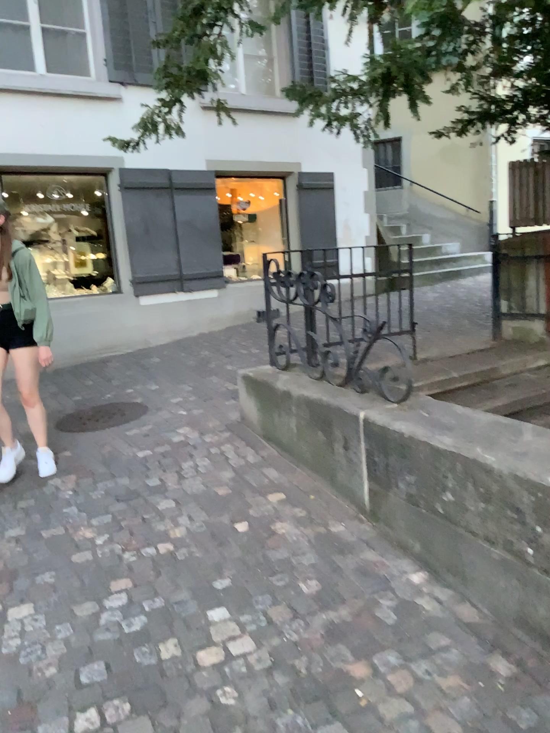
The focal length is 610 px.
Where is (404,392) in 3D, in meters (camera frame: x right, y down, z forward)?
(0.69, 0.18, 3.25)

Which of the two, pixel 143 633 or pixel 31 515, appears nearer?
pixel 143 633

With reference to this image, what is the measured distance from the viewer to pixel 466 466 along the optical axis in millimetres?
2285

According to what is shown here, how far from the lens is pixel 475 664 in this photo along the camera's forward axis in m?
2.04

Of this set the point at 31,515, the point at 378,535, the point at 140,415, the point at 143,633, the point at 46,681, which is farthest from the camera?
the point at 140,415

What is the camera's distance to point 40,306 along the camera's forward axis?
11.7 ft

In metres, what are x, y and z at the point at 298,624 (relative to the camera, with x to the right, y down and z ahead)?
(0.09, 0.99, 2.27)

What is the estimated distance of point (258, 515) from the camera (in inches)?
122

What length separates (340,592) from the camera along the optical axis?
245 cm

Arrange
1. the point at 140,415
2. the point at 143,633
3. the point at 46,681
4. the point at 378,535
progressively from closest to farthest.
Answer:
the point at 46,681
the point at 143,633
the point at 378,535
the point at 140,415

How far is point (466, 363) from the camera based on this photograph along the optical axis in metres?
4.99

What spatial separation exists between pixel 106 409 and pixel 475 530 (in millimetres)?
3256

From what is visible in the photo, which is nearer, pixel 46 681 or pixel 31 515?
pixel 46 681

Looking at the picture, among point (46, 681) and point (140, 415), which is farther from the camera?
point (140, 415)

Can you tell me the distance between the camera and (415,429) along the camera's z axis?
2619 millimetres

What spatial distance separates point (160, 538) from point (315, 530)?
29.3 inches

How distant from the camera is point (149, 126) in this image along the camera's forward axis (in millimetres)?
2799

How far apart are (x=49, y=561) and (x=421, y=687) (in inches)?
67.9

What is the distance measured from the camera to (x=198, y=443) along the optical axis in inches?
161

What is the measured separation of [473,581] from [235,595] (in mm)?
931

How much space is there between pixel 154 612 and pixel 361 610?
80 cm

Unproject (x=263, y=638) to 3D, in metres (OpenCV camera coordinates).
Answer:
(-0.04, 1.01, 2.20)

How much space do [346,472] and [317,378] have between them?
834 millimetres
